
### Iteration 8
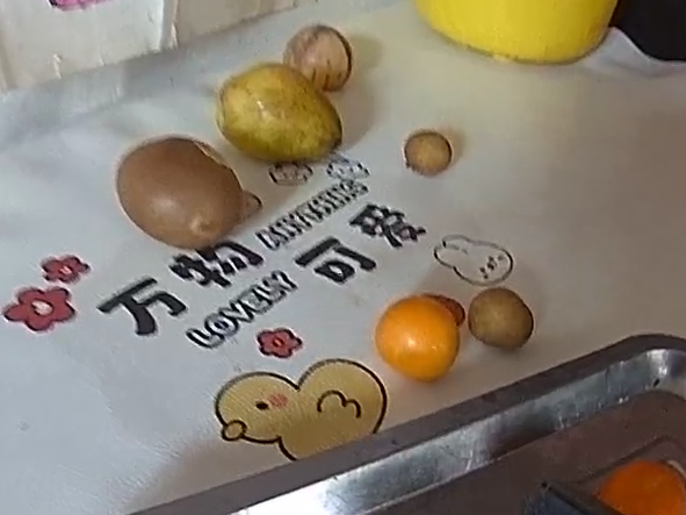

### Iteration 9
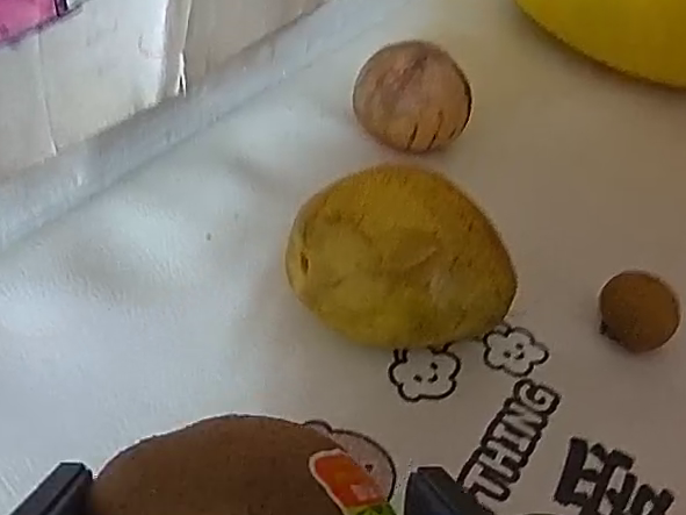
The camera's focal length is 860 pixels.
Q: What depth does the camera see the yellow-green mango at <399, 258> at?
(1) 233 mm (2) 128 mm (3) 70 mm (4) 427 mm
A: 1
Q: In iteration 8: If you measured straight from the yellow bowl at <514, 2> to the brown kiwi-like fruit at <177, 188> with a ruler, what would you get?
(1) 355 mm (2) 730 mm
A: 1
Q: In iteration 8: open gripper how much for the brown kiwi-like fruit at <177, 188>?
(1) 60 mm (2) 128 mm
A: 1
